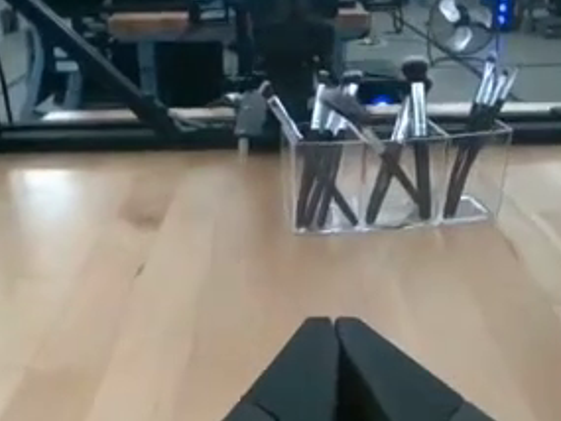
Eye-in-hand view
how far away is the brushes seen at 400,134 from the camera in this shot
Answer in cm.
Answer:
Around 55.9 centimeters
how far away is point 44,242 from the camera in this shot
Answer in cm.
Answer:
Around 52.4 centimeters
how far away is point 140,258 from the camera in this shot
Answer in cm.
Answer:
Around 49.7 centimeters
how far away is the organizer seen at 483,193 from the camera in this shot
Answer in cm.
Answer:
Around 57.4 centimeters
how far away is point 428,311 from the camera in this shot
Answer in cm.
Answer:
Around 42.2 centimeters
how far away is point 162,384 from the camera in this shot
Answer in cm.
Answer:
Around 35.3 centimeters
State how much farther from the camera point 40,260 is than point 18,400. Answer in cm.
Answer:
Around 15.8 centimeters
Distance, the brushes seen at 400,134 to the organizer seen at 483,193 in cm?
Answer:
Around 9.4 centimeters
